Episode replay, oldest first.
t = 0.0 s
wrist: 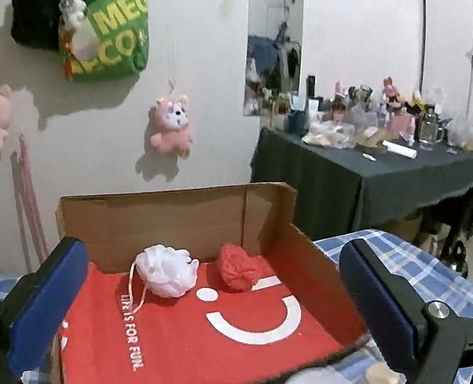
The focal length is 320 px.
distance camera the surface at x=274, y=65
Approx. 1.380 meters.

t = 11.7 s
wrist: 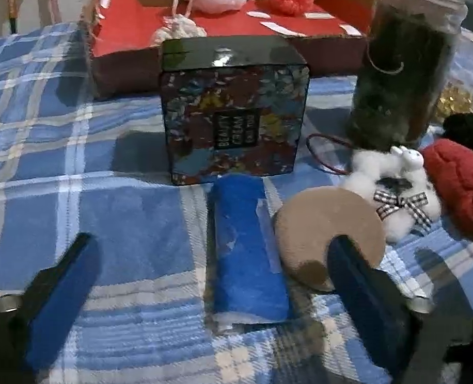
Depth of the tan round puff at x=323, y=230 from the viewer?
Approx. 0.143 meters.

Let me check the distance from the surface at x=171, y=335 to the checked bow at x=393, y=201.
Approx. 0.123 meters.

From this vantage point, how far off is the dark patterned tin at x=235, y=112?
Approx. 0.142 meters.

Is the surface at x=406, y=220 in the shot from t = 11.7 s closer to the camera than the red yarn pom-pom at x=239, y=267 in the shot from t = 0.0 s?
Yes.

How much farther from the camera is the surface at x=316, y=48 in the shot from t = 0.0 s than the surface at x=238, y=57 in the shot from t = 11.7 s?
1.304 meters.

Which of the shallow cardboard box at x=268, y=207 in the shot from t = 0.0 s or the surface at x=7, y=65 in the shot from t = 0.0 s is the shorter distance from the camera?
The shallow cardboard box at x=268, y=207 in the shot from t = 0.0 s.

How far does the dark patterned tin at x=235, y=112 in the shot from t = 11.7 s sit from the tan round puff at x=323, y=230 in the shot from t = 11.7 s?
Approx. 0.068 meters.

